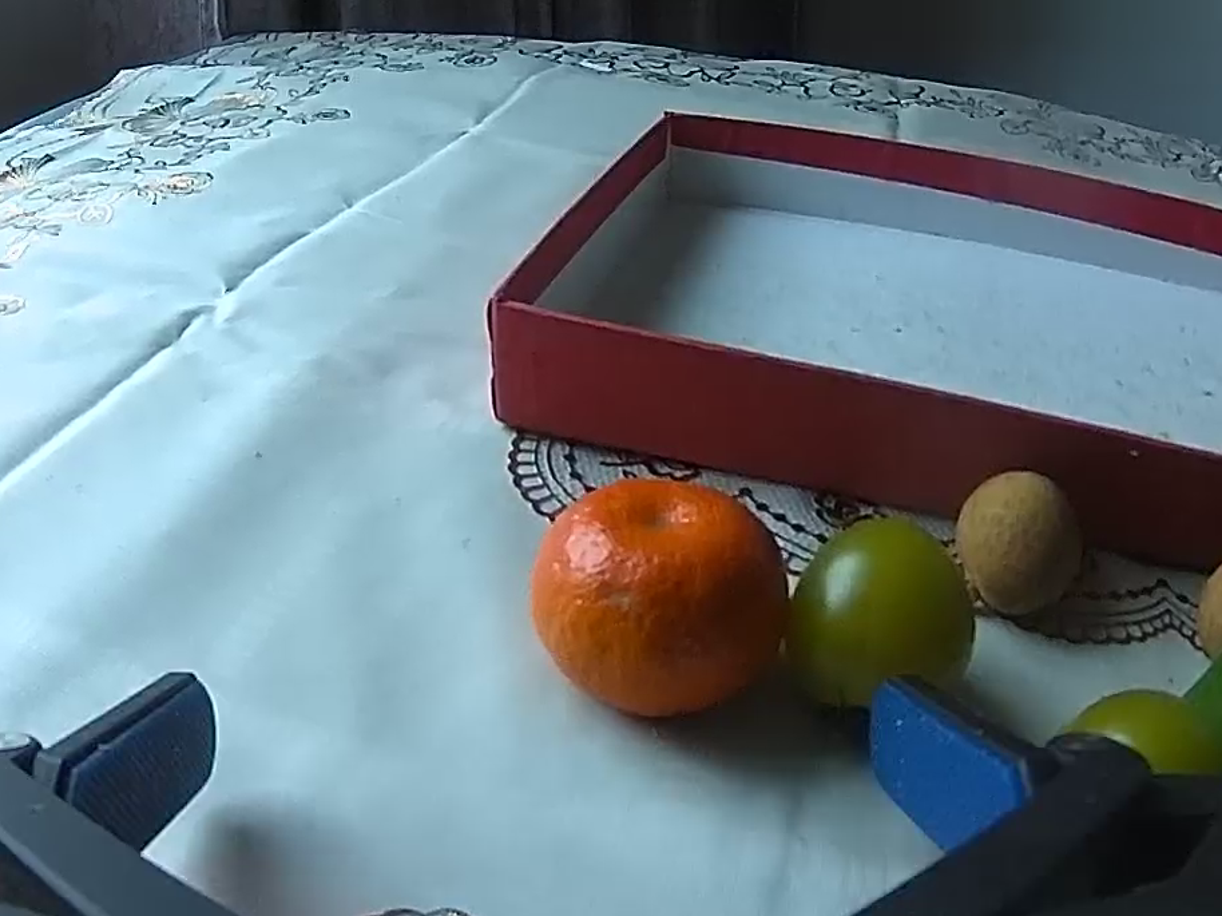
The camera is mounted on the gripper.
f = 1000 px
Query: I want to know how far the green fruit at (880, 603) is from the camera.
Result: 16.0 cm
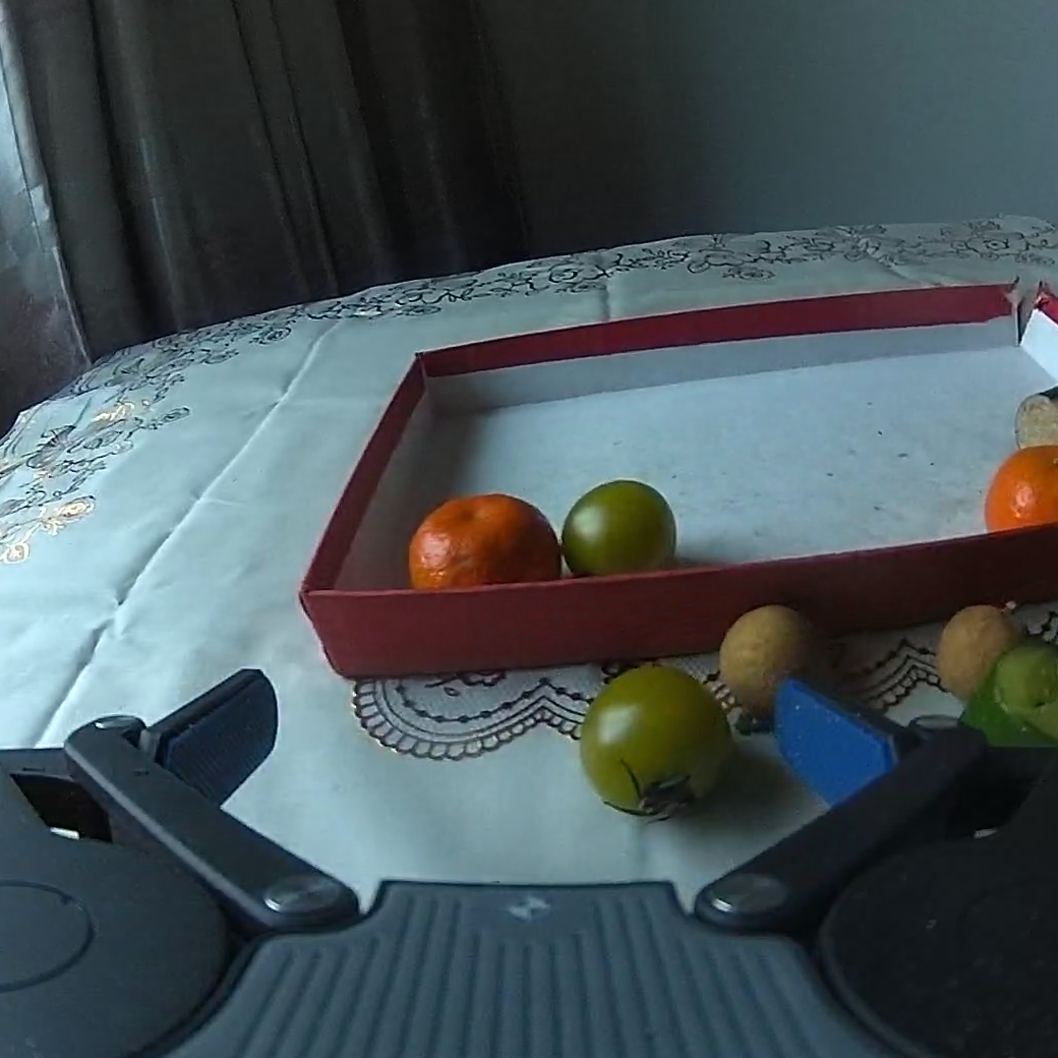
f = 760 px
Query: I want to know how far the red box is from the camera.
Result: 33.8 cm
